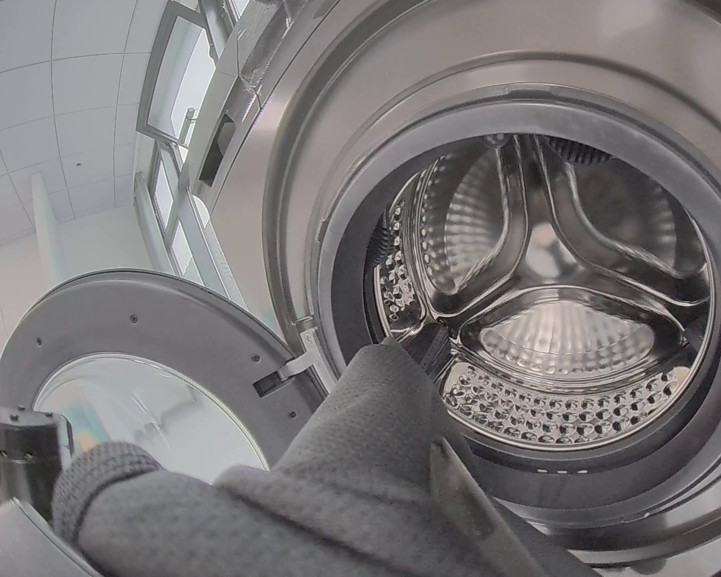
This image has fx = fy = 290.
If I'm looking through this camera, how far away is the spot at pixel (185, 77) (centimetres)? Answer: 185 cm
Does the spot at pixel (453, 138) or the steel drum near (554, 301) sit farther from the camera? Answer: The steel drum near (554, 301)
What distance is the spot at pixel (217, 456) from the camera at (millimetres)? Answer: 239 mm
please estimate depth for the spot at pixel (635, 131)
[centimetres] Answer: 7 cm
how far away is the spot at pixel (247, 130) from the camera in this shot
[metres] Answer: 0.23 m
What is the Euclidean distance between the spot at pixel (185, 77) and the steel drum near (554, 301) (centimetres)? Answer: 293 cm
